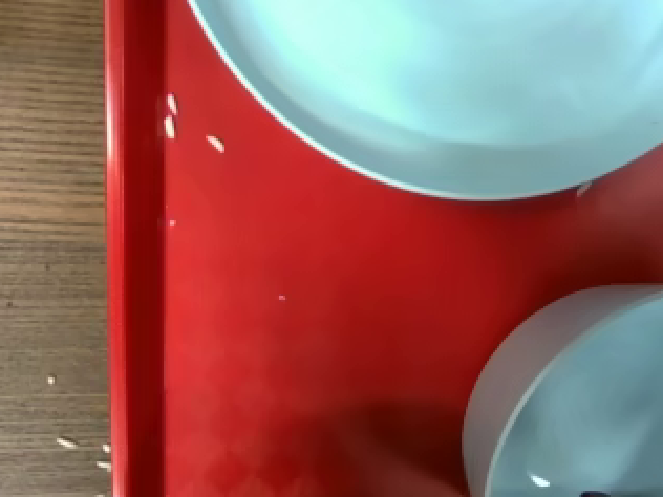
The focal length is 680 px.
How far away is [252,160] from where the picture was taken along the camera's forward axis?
0.20 m

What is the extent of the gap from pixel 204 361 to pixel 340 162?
76 millimetres

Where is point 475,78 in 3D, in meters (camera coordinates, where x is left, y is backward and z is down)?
(-0.042, -0.209, -0.050)

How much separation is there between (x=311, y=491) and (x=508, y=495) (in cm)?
7.0

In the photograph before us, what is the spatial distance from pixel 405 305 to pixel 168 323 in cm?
7.5

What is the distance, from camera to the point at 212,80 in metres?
0.20

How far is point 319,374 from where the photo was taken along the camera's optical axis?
21.9 centimetres

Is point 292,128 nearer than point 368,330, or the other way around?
point 292,128

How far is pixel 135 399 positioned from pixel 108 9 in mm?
110

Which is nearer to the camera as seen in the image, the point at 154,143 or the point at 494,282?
the point at 154,143

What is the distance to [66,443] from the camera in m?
0.21

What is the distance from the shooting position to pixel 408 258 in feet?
0.71

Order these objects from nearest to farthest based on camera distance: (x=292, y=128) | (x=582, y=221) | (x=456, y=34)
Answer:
(x=292, y=128) → (x=456, y=34) → (x=582, y=221)

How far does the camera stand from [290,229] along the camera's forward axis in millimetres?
209

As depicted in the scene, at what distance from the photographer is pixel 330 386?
220mm

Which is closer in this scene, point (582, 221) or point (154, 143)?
point (154, 143)

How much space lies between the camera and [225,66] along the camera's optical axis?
196 mm

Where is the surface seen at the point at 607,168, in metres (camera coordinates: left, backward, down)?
(-0.080, -0.203, -0.023)

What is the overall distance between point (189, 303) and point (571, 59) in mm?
137

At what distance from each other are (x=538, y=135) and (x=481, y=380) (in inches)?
3.13

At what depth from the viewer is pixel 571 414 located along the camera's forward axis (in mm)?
238

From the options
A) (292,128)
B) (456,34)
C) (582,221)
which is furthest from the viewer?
(582,221)

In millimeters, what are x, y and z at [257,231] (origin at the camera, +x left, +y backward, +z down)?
(23, -207, -5)
